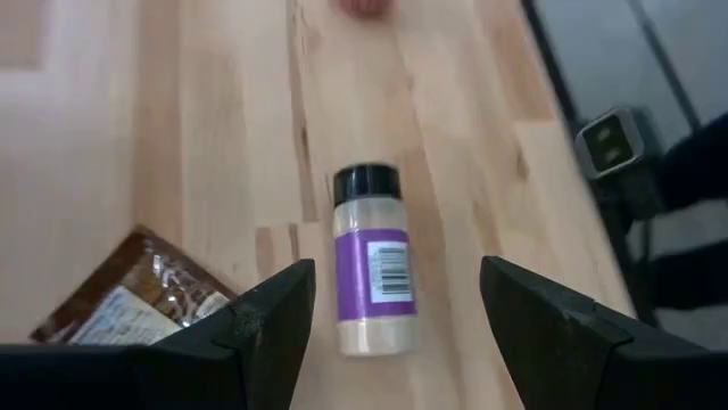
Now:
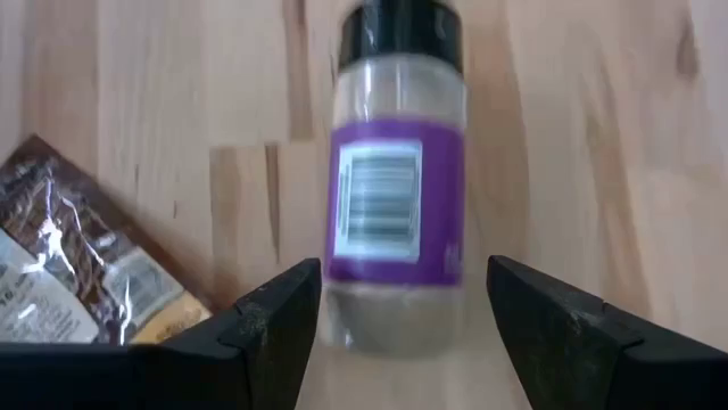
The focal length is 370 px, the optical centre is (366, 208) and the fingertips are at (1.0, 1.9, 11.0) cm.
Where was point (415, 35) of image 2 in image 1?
[377, 185]
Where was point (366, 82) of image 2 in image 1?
[355, 210]
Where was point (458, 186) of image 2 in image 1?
[407, 260]
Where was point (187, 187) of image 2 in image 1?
[240, 252]
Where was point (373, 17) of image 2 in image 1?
[354, 177]
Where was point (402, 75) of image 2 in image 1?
[372, 206]
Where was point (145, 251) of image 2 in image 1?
[221, 293]
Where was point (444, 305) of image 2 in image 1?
[411, 326]
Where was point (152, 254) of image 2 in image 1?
[225, 295]
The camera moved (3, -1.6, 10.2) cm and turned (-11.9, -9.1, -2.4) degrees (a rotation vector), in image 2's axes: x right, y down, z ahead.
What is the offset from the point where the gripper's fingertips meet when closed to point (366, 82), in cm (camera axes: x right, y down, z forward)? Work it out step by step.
Same point in image 1: (355, 210)
Lens distortion: small
Without the rotation = (355, 210) rotated by (11.9, 9.1, 2.4) degrees = (416, 132)
Disparity in x = 416 - 366 = 50 px
Pixels from centre = 416 - 366 = 50 px
Depth = (focal length * move right - pixels from centre * move ahead) / disparity = (370 * 3 - 50 * 10.2) / 50 = (1110 - 510) / 50 = 600 / 50 = 12.0 cm
Right of the camera = (x - centre x) * depth / focal length = (366 - 366) * 12.0 / 370 = 0.0 cm
Down from the camera = (y - centre y) * depth / focal length = (82 - 208) * 12.0 / 370 = -4.1 cm
From the fingertips = (right, down, depth) - fingertips = (0.0, -4.1, 12.0) - (1.0, 1.9, 11.0) = (-1.0, -6.0, 1.0) cm
Between the fingers? no
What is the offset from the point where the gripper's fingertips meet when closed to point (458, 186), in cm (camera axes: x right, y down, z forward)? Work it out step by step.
Same point in image 1: (407, 260)
Lens distortion: too large to triangulate
Depth by eye: about 11.5 cm
Right of the camera = (x - centre x) * depth / focal length = (458 - 366) * 11.5 / 370 = 2.9 cm
Down from the camera = (y - centre y) * depth / focal length = (186 - 208) * 11.5 / 370 = -0.7 cm
From the fingertips = (right, down, depth) - fingertips = (2.9, -0.7, 11.5) - (1.0, 1.9, 11.0) = (1.9, -2.6, 0.5) cm
Between the fingers? no
